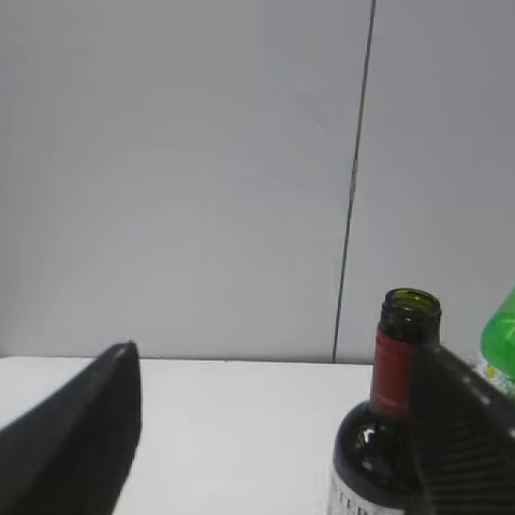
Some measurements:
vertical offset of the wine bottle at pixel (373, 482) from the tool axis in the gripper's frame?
down by 0.14 meters

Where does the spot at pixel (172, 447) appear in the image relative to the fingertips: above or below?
below

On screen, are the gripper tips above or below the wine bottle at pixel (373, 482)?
above

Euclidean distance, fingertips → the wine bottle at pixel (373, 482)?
~0.18 meters

